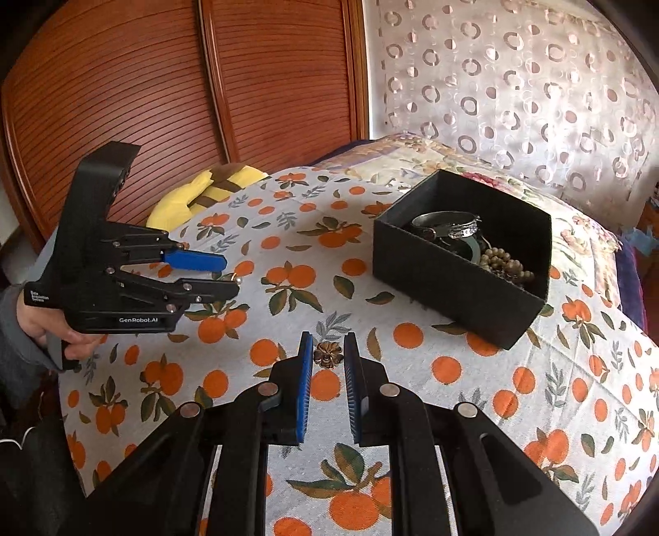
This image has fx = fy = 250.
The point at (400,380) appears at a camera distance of 14.5 centimetres.
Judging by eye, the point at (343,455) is 11.7 centimetres from the camera.
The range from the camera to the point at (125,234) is 16.5 centimetres.
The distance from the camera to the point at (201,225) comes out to 30.2 centimetres.
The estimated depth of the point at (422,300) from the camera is 18.1 centimetres.
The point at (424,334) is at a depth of 16.6 centimetres.
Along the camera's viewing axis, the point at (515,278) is 15.6 centimetres out.
